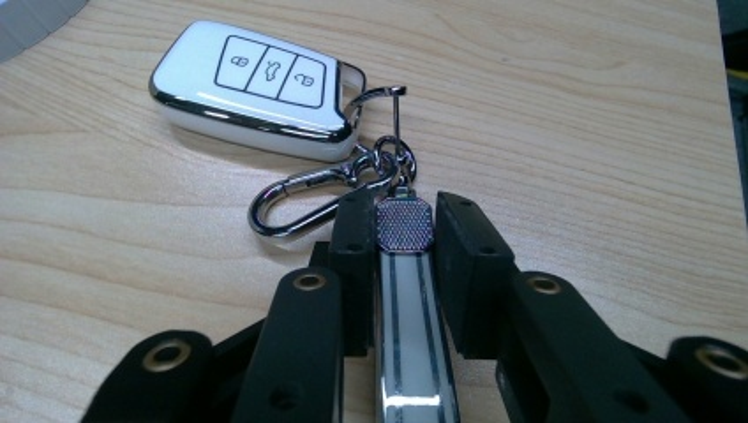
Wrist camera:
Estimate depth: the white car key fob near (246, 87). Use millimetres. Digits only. 116
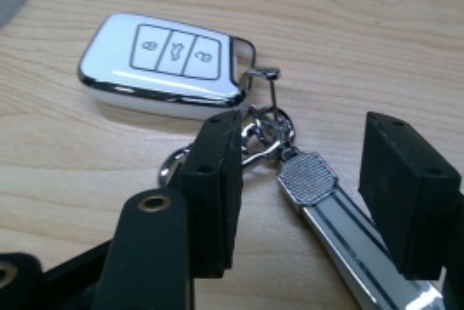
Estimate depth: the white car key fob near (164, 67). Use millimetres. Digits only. 139
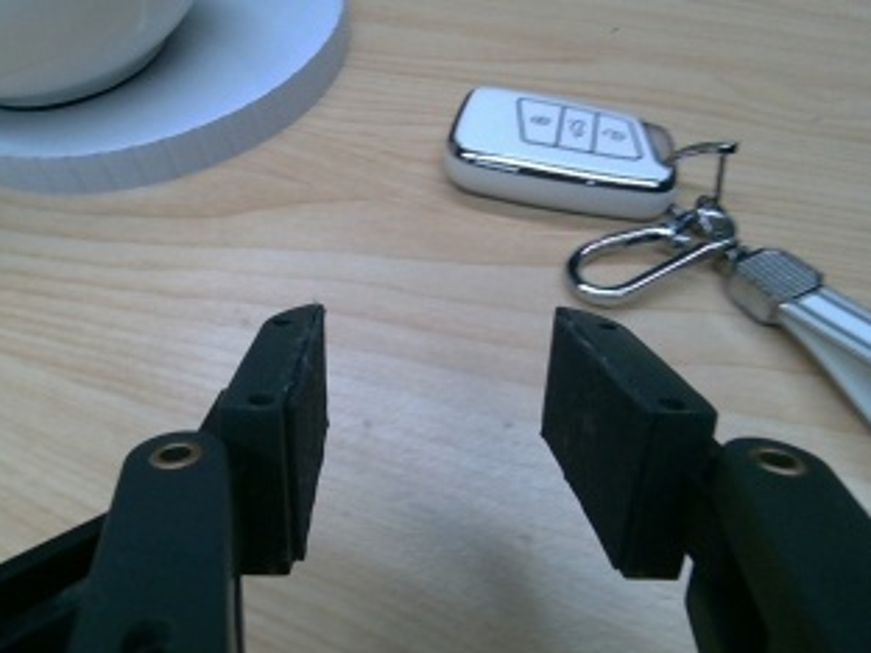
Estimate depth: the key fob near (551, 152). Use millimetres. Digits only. 173
